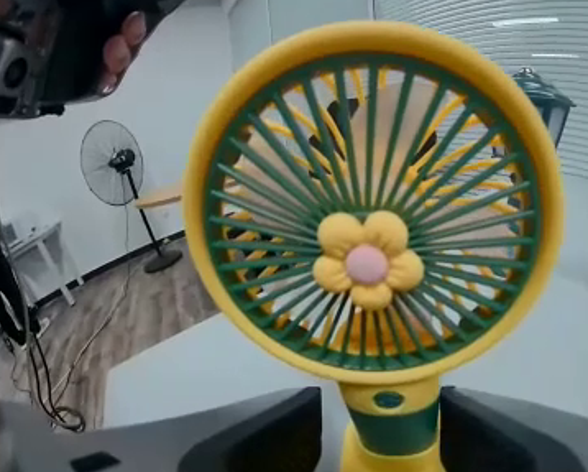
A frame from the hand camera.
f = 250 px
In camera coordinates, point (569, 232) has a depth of 20.2 cm.
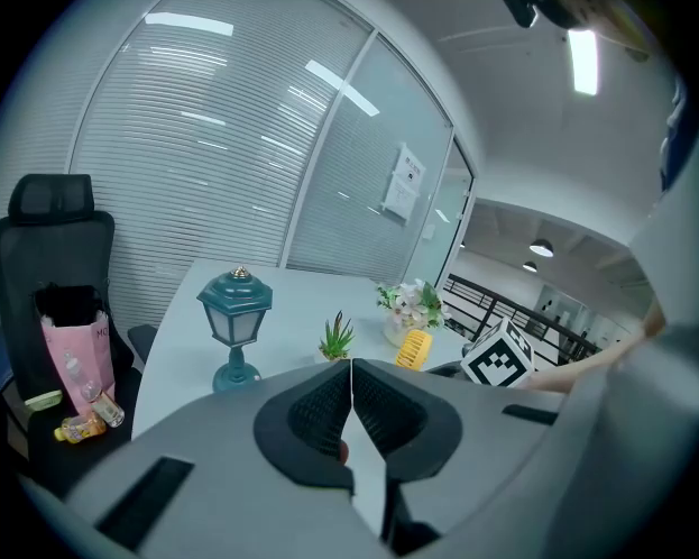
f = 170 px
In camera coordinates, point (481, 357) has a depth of 15.4 cm.
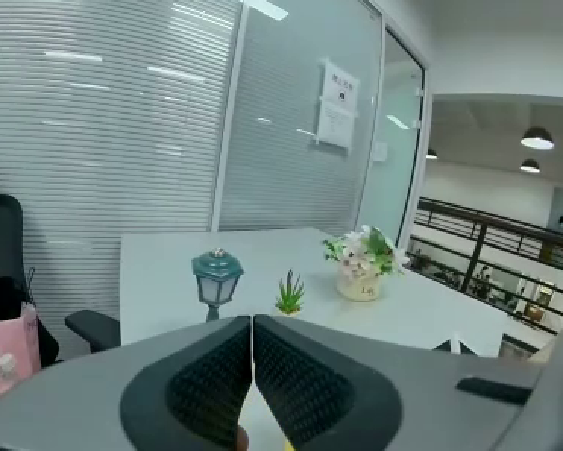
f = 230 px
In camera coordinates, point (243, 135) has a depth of 95.4 cm.
